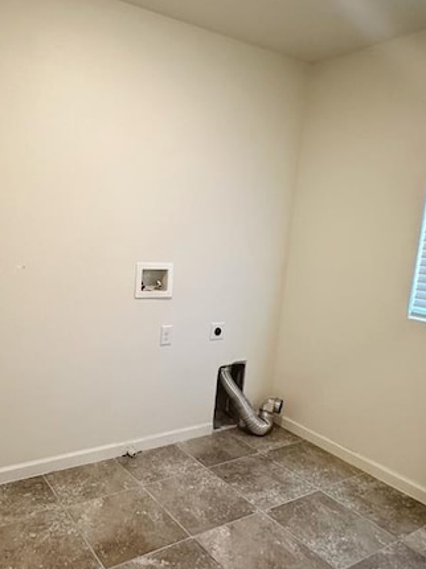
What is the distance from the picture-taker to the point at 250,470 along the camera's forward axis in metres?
2.59

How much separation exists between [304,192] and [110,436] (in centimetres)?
212

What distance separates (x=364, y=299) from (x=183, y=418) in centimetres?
140

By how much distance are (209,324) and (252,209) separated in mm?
833

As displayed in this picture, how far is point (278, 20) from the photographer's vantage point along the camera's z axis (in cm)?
241

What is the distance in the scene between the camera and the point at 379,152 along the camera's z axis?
2740mm

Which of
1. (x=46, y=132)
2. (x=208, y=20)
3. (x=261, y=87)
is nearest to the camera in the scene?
(x=46, y=132)

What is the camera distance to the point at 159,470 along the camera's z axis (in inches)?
95.6

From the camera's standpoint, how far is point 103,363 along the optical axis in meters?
2.35

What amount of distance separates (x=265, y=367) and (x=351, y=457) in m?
0.80

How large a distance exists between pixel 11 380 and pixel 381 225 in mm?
2334

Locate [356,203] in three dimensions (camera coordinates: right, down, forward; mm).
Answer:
(845, -505, 2849)

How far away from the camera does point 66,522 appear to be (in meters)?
1.85

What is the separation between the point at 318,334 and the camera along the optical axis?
3058mm

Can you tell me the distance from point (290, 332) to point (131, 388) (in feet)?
4.28

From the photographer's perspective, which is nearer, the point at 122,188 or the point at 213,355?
the point at 122,188

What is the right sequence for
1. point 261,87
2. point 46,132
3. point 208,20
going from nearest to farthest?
point 46,132 → point 208,20 → point 261,87

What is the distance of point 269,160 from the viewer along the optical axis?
9.67 feet

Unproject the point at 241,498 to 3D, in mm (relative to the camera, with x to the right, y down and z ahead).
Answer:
(120, 1169, 2294)

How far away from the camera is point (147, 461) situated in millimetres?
2509

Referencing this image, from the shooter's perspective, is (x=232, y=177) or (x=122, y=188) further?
(x=232, y=177)

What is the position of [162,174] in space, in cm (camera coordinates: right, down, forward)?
(-33, -64, 241)
